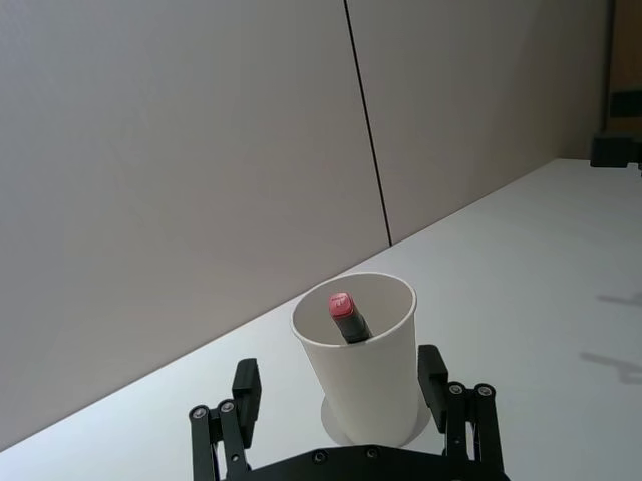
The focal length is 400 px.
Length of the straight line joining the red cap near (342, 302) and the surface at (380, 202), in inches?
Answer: Roughly 14.5in in a straight line.
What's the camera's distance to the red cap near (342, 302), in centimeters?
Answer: I'd estimate 21.6cm.
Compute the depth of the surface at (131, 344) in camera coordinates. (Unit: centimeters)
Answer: It's 43.9cm away.
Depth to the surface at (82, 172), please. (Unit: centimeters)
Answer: Its depth is about 37.4cm.
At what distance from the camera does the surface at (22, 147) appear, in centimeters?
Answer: 34.5cm.
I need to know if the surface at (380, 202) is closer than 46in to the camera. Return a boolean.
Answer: true
